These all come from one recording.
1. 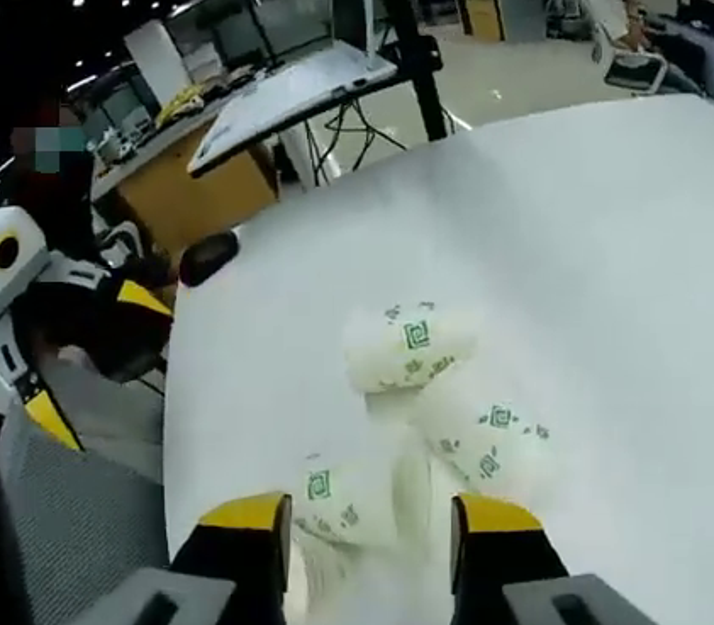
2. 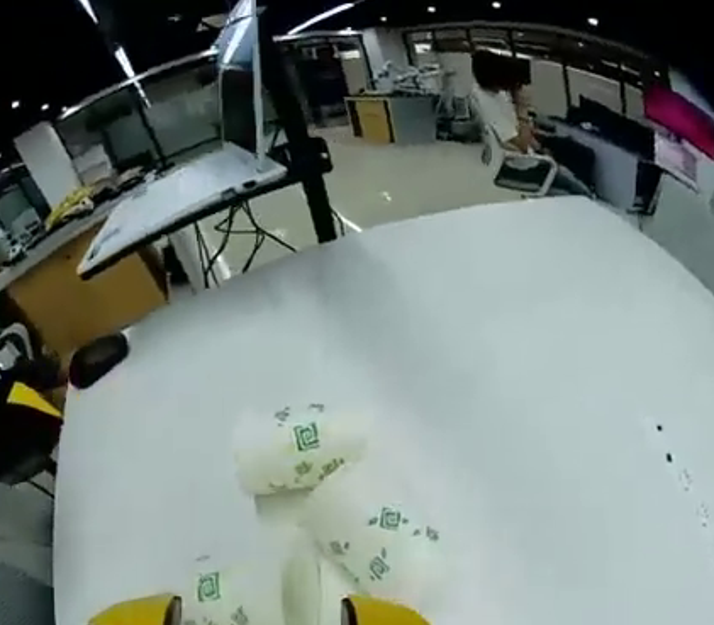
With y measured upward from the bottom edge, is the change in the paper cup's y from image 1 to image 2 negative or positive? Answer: Negative
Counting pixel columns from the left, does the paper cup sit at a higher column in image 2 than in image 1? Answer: No
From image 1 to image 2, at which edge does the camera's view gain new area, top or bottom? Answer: Top
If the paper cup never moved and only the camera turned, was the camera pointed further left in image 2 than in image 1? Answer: No
